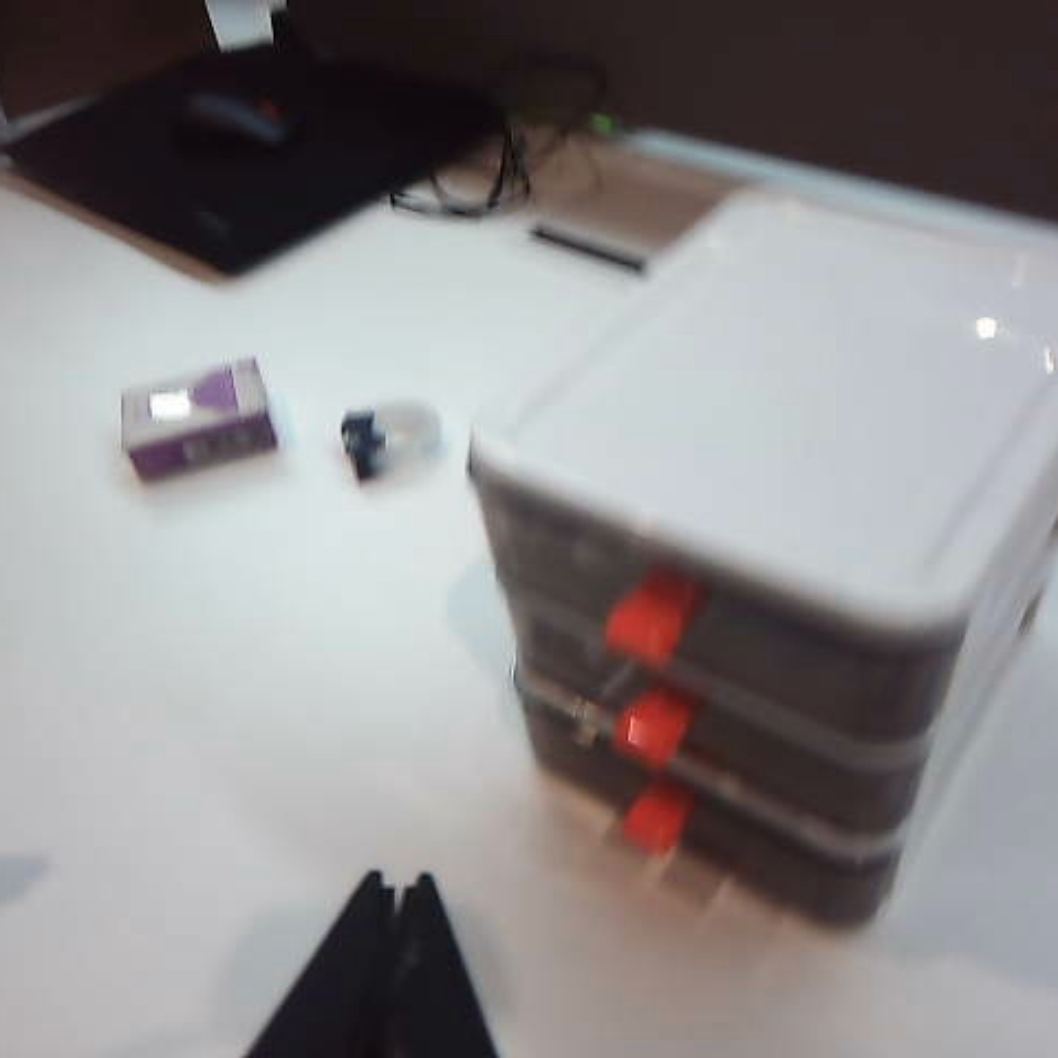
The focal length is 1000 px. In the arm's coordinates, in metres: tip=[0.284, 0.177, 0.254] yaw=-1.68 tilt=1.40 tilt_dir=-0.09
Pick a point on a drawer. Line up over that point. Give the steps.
Drawer: at (814, 422)
Spot straight below the gripper: below the picture
Gap right in the picture ≈ 0.079 m
Gap up in the picture ≈ 0.162 m
Picture right, in the arm's axes = (cos(yaw), sin(yaw)) = (cos(-1.68), sin(-1.68)) = (-0.109, -0.994)
Picture up, in the arm's axes = (-sin(yaw), cos(yaw)) = (0.994, -0.109)
Move = gap right × picture right + gap up × picture up = 0.079 × (-0.109, -0.994) + 0.162 × (0.994, -0.109) = (0.152, -0.096) m
Target = tip + move = (0.284, 0.177) + (0.152, -0.096) = (0.436, 0.081) m
Length of the move = √(0.152² + (-0.096)²) = 0.180 m
Lined up before moving (within 0.02 m)? 0.180 ≥ 0.02, so no
